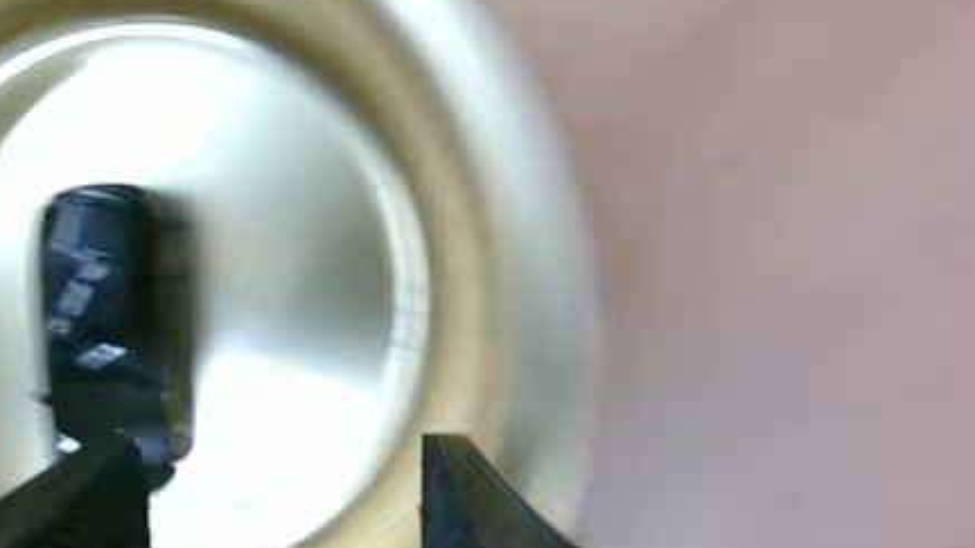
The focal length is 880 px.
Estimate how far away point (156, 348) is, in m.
0.182
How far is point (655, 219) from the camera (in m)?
0.197
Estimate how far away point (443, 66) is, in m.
0.129
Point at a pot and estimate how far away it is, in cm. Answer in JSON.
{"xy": [490, 131], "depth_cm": 12.9}
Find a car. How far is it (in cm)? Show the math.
Position in the image: (111, 310)
Endpoints: (46, 338), (195, 338)
Size in the image = 195 - 46 = 149 px
True size ~ 3.2 cm
Distance from the camera = focal length * true size / size in the image = 880 * 3.2 / 149 = 18.9 cm
